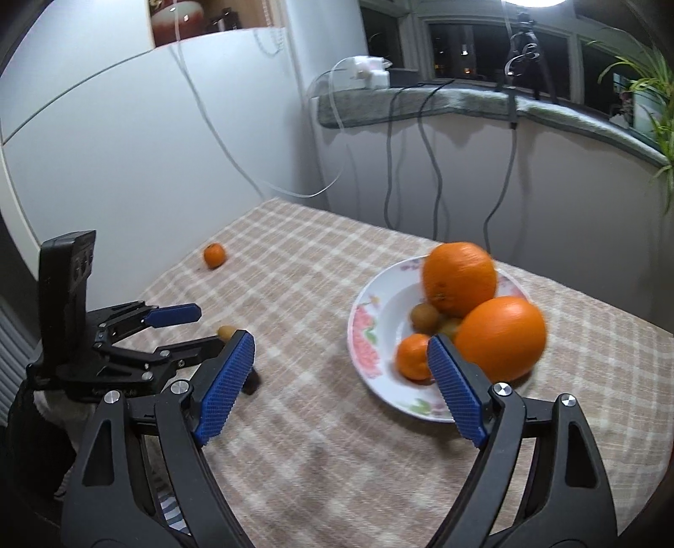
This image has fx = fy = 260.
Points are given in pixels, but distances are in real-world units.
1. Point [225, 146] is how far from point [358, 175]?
About 30.6 cm, straight-line.
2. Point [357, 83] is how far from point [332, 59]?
About 15.4 cm, straight-line.
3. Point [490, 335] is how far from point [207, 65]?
About 56.9 cm, straight-line.
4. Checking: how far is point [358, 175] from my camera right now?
It's roughly 58.1 cm from the lens.
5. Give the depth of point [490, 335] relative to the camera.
It's about 14.9 cm away.
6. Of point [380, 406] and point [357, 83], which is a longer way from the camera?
Point [357, 83] sits farther back.
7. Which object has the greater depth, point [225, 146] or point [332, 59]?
Point [332, 59] is deeper.
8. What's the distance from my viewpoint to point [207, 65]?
It's 32.4 cm away.
